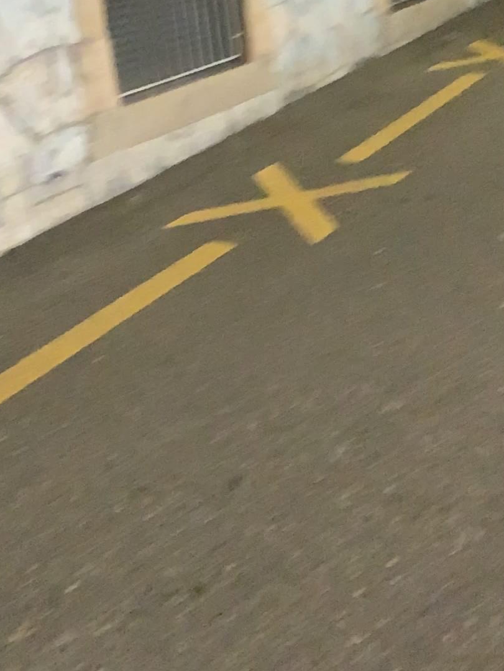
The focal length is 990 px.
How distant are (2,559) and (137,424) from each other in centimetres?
63

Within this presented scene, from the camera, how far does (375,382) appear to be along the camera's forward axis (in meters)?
2.94

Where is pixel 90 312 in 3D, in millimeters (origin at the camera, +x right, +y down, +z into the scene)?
(-597, -86, 3654)

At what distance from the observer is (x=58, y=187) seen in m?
4.55

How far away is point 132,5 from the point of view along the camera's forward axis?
4.76 metres

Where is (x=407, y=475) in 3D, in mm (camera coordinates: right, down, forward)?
(389, 348, 2506)

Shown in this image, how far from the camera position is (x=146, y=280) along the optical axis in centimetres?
388

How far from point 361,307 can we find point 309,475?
39.7 inches

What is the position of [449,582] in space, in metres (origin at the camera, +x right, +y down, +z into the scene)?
(0.42, 0.53, 2.17)

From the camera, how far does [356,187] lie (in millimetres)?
4622

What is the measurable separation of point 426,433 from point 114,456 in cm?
84

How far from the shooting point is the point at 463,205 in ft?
13.8

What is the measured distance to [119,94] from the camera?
15.7 feet

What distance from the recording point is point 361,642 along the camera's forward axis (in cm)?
203

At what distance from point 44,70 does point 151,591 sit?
2904 mm

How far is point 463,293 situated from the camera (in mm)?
3426
